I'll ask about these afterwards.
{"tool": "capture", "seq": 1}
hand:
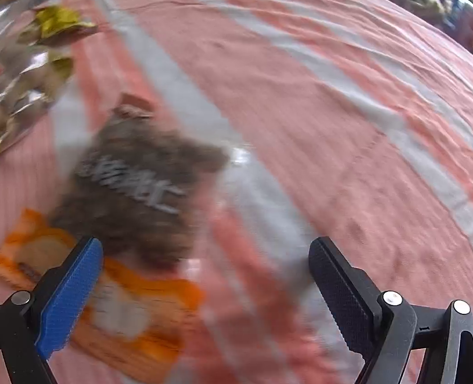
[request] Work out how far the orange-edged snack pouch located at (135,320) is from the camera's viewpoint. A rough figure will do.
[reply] Approximately 98 millimetres
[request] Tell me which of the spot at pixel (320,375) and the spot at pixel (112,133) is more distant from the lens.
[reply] The spot at pixel (112,133)
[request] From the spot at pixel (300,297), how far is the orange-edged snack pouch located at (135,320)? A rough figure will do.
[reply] Approximately 67 millimetres
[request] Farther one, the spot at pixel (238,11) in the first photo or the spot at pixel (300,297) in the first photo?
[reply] The spot at pixel (238,11) in the first photo
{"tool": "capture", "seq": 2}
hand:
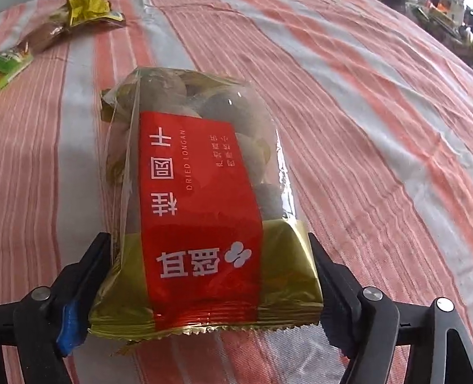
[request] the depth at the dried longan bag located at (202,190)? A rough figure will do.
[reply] Approximately 83 millimetres
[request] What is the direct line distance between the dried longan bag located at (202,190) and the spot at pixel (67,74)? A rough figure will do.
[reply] Approximately 195 millimetres
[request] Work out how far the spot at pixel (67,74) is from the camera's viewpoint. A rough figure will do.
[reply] Approximately 187 millimetres
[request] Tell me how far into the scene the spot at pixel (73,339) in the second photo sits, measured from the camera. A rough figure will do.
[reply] Approximately 61 millimetres
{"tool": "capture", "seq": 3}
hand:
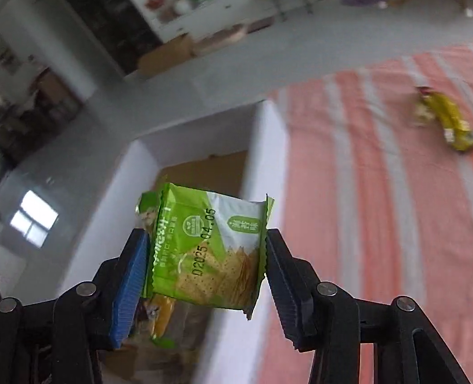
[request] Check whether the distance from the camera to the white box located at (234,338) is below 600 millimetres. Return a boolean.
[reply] True
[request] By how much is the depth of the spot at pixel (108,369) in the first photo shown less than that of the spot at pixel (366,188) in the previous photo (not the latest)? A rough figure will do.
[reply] 61 millimetres
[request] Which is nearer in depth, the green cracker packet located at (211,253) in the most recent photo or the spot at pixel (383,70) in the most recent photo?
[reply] The green cracker packet located at (211,253) in the most recent photo
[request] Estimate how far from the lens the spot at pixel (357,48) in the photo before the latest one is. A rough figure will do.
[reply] Approximately 240 millimetres
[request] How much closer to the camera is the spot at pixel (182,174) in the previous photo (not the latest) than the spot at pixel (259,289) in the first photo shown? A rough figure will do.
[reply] 25 millimetres
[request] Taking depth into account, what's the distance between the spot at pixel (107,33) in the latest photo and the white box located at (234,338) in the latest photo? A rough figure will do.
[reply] Approximately 3564 millimetres
